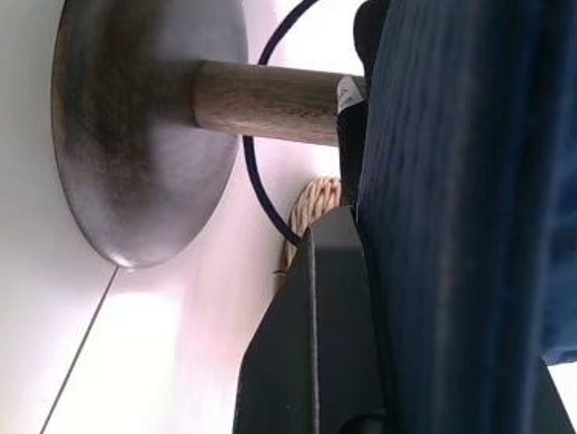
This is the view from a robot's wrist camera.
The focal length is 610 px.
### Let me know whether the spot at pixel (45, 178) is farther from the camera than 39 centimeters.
nope

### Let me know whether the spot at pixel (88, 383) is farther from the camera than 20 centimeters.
yep

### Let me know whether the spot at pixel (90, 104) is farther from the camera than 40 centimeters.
nope

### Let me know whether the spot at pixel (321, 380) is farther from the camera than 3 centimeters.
yep

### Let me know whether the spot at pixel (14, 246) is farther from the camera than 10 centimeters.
yep

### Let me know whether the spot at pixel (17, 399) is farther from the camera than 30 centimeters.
nope

